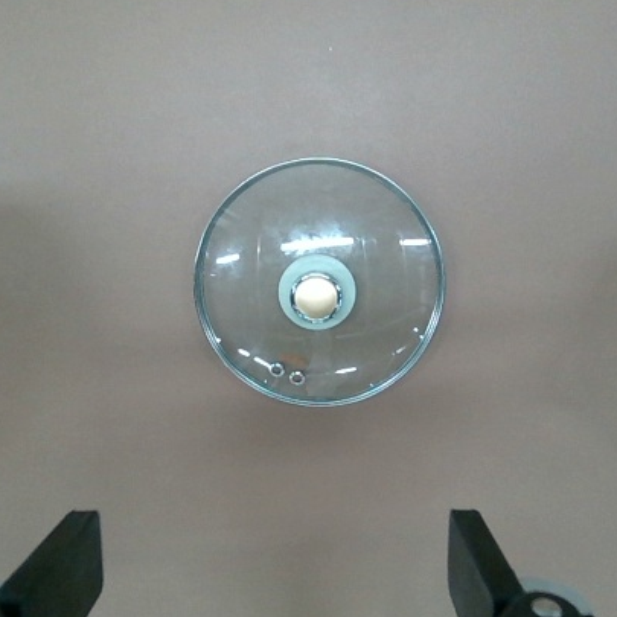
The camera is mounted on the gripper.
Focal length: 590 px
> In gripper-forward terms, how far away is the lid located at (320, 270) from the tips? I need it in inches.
15.0 in.
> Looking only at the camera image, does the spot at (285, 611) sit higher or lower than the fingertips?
The spot at (285, 611) is lower in the camera image.
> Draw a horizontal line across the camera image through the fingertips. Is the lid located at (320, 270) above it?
Yes.
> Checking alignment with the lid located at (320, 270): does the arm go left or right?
Right, judging by the image.
